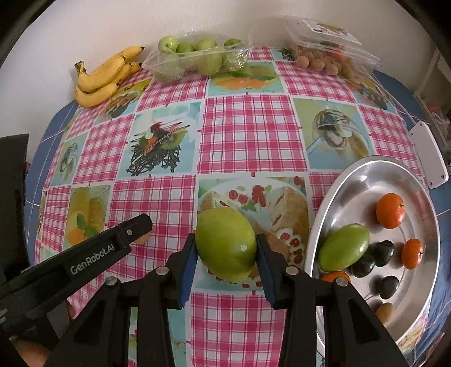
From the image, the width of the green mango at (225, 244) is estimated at 3.7 centimeters.
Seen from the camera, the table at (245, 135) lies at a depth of 19.7 centimeters.
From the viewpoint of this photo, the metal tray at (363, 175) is 14.0 centimeters away.
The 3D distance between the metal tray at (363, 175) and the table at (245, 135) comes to 14.5 centimeters.
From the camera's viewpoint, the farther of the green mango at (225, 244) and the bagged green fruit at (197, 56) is the bagged green fruit.
